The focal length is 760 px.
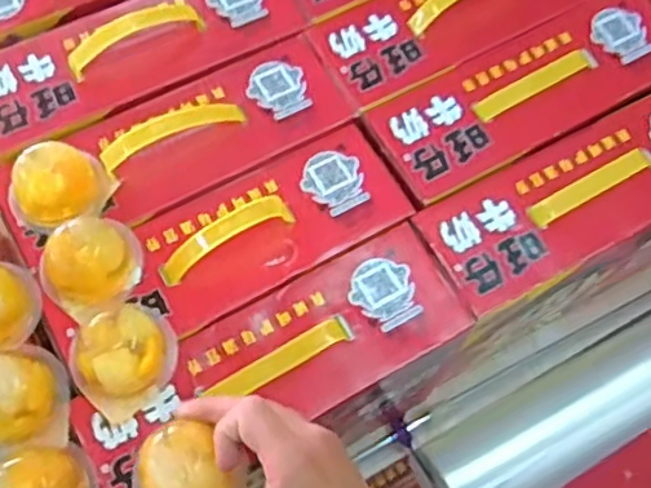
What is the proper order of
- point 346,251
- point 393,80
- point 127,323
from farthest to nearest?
point 393,80, point 346,251, point 127,323

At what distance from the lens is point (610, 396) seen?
82.6 centimetres

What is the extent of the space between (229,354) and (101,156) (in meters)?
0.176

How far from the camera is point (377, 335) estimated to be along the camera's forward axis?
52.7 centimetres

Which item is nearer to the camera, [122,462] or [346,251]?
[122,462]

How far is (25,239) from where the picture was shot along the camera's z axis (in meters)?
0.543

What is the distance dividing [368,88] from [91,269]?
25.9cm

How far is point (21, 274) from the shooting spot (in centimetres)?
52.0

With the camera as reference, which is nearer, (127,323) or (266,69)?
(127,323)

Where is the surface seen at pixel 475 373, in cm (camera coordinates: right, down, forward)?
(14.2, 12.3, 71.6)

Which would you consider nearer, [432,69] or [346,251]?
[346,251]

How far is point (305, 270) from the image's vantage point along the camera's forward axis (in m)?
0.545

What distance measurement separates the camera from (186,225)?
0.553 m

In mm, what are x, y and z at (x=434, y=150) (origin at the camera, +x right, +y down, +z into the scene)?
(84, -72, 585)

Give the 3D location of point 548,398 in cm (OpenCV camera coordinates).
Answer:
(24.8, 17.2, 84.6)

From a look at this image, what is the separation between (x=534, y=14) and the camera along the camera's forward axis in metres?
0.648

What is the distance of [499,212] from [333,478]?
0.249m

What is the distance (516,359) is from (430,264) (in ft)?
0.771

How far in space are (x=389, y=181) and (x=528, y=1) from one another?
220 millimetres

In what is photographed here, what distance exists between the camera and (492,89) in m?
0.609

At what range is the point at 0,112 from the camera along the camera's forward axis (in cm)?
58.0

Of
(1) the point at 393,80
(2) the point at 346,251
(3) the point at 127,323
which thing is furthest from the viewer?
(1) the point at 393,80

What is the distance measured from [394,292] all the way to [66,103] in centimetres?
29.3
